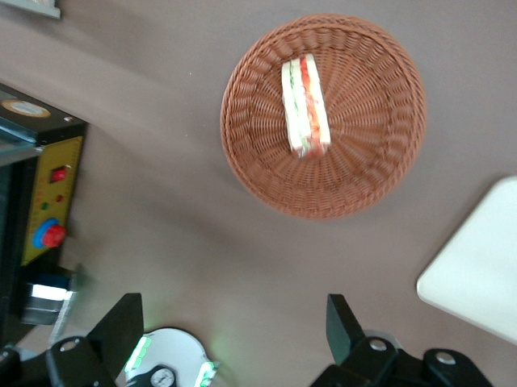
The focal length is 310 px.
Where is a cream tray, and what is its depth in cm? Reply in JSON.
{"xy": [485, 257], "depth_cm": 55.5}
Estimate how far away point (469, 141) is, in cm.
49.2
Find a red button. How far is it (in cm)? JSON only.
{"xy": [55, 236], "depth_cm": 56.2}
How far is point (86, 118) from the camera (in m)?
0.545
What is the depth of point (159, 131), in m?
0.541
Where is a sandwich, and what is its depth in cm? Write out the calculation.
Location: (304, 105)
Edge pixels: (284, 109), (324, 102)
Apparent size = sqrt((324 - 284)**2 + (109 - 102)**2) = 41 px
True size ~ 5.3 cm
Distance from the camera = focal length * true size / apparent size = 310 * 5.3 / 41 = 40.1 cm
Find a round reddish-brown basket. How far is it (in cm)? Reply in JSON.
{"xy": [363, 161], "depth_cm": 50.9}
